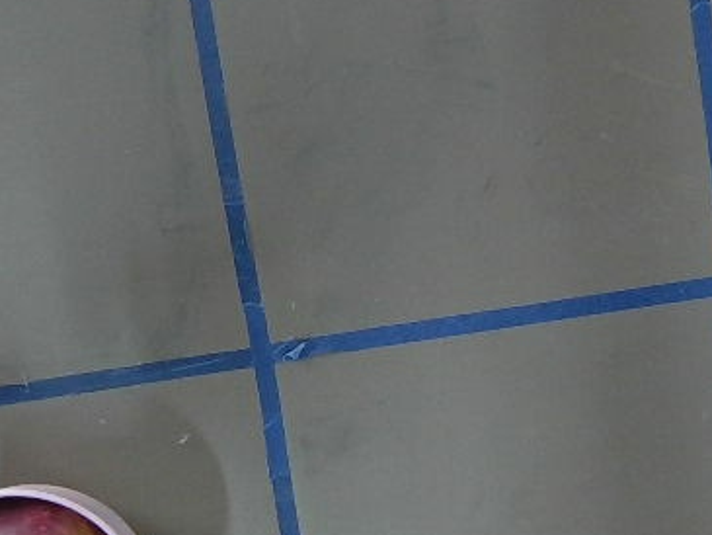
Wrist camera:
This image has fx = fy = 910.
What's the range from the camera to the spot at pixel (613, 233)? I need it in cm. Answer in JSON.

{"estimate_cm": 43.5}

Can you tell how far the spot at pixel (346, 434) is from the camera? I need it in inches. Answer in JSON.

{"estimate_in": 17.6}

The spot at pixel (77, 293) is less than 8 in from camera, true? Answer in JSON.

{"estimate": false}

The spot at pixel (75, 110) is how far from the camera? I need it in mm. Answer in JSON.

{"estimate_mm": 442}

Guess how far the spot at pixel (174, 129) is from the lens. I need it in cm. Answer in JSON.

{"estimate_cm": 44.0}

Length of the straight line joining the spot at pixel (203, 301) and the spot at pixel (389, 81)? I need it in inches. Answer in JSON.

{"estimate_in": 5.5}

